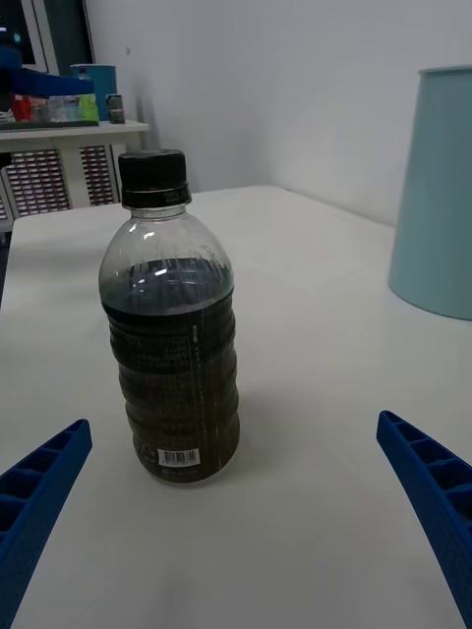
### How wide is the bottle at 166,293, for grasping purposes, in cm? Round it. Just the number.
6

### distance camera the bottle at 166,293
Measure in cm. Round it. Just the number.
17

